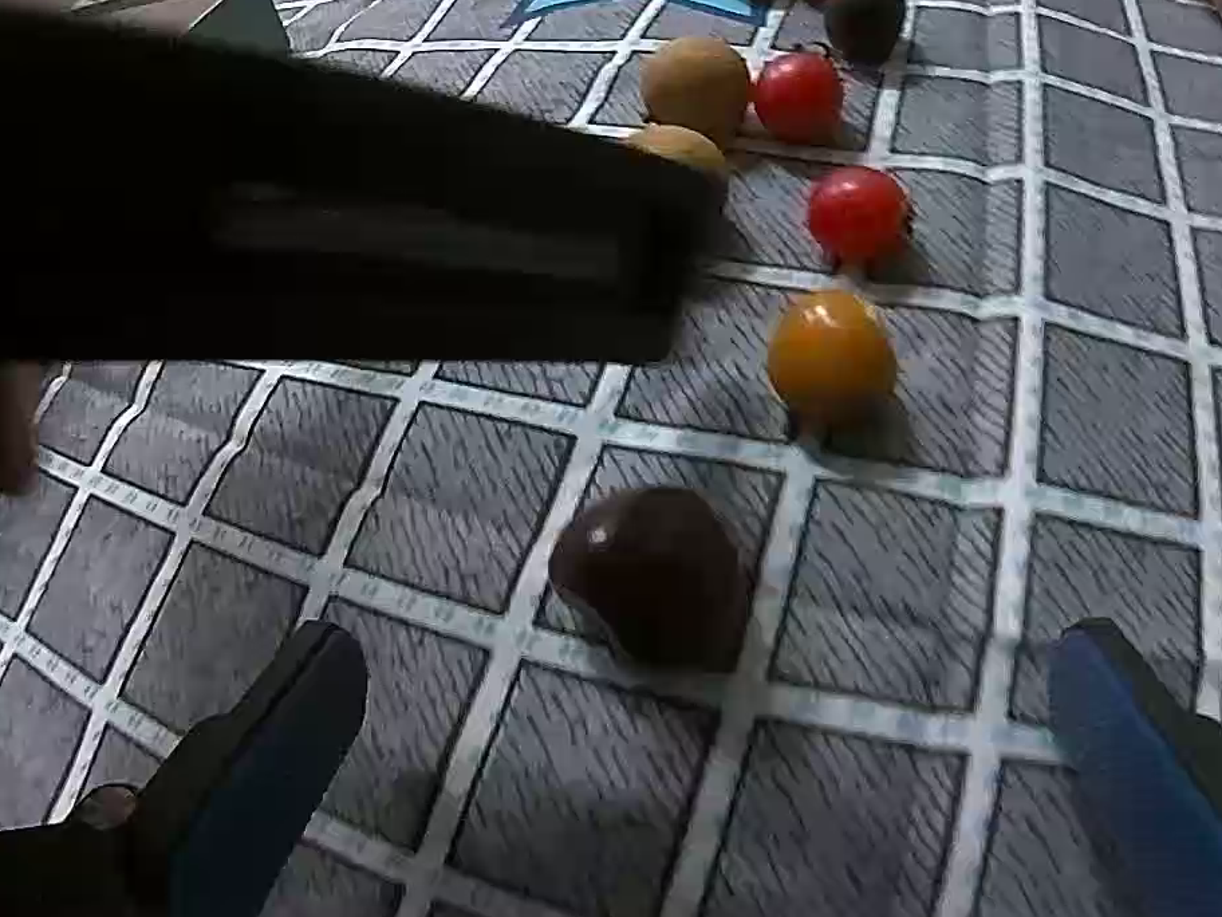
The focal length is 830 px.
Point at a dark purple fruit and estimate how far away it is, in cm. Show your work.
Position in the image: (646, 566)
Edge pixels: (551, 578), (744, 578)
Size in the image = 744 - 551 = 193 px
Real size ≈ 2.9 cm
Depth = focal length * real size / size in the image = 830 * 2.9 / 193 = 12.5 cm
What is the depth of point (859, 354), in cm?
13.6
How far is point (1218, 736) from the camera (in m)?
0.075
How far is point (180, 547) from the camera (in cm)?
14.3
